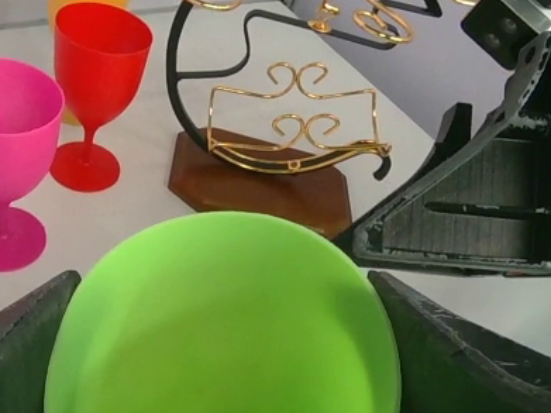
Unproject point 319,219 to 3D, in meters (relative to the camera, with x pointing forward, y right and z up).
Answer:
(0.624, 0.048, -0.015)

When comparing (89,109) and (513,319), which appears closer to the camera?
(89,109)

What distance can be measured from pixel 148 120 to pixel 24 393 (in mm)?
585

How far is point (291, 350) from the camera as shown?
143 millimetres

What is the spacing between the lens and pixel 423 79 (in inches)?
35.34

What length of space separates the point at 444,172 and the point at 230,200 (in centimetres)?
37.8

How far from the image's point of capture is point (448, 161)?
0.239 m

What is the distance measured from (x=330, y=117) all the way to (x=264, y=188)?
21.5 centimetres

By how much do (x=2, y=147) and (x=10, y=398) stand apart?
0.300m

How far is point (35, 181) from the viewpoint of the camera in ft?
1.329

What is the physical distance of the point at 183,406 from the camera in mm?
138

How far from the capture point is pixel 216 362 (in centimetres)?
14.4

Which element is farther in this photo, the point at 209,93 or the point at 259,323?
the point at 209,93

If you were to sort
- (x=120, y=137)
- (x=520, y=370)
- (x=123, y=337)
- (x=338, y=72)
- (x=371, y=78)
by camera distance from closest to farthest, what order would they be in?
1. (x=520, y=370)
2. (x=123, y=337)
3. (x=120, y=137)
4. (x=338, y=72)
5. (x=371, y=78)

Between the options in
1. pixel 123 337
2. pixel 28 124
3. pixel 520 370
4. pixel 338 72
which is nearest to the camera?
pixel 520 370

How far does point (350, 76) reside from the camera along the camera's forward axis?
90.2 centimetres

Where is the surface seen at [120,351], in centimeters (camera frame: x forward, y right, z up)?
(13.6, -3.9, -3.7)

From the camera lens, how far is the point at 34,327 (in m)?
0.107

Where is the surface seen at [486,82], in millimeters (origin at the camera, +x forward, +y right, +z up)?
(829, 307, 181)

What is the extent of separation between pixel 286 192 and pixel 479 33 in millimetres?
346

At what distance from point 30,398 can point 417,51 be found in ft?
2.880

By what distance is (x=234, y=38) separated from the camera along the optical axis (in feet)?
2.822
